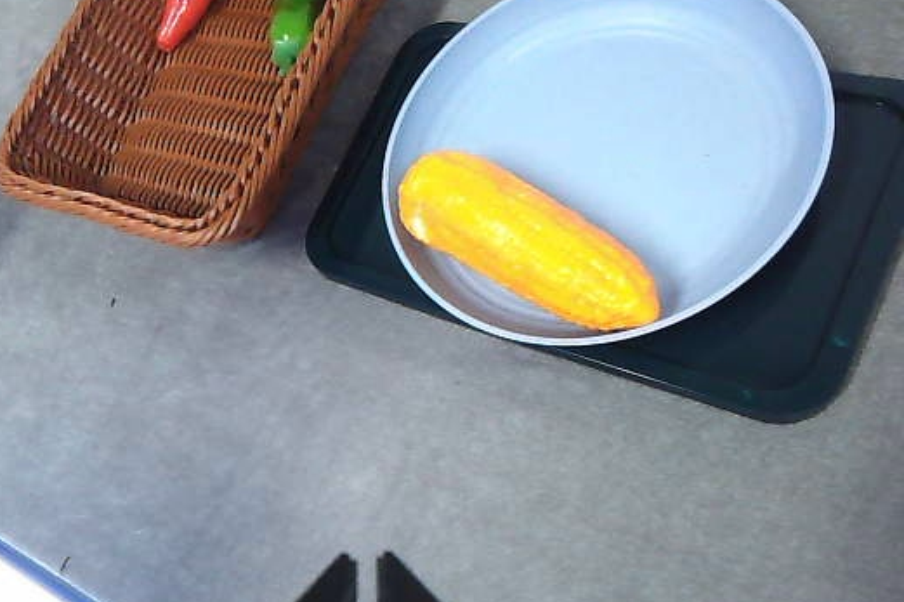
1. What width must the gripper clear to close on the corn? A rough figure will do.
4 centimetres
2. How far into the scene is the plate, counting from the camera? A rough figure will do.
38 centimetres
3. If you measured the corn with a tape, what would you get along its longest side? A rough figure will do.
13 centimetres
